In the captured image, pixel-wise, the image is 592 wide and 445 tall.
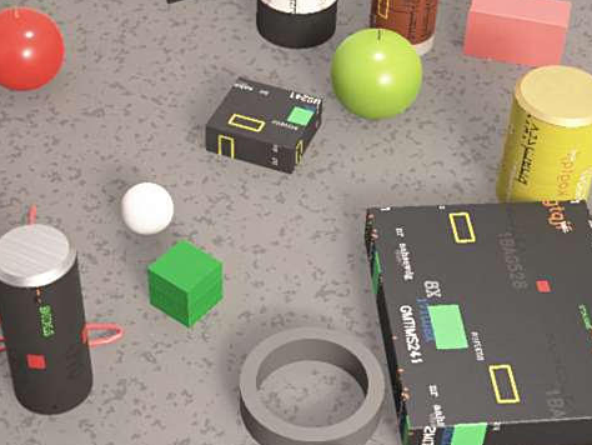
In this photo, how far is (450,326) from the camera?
0.846 meters

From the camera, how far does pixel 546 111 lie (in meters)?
0.899

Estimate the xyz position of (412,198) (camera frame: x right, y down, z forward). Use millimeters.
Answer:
(95, -20, 988)

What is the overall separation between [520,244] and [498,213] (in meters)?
0.036

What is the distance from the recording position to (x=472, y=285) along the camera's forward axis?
87.5cm

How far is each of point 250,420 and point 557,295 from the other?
0.241 meters

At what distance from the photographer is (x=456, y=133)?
1.050 m

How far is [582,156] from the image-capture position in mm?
918

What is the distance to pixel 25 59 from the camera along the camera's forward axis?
102.7 cm

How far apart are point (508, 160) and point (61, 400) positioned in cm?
38.8

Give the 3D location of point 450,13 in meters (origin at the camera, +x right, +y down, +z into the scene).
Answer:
(0.151, -0.204, 1.182)

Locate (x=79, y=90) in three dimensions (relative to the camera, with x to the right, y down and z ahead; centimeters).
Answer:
(-19.0, -11.6, 107.5)

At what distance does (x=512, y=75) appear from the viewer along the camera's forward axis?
3.650 ft

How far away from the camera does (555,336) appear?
842mm

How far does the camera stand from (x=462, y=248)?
0.902 m
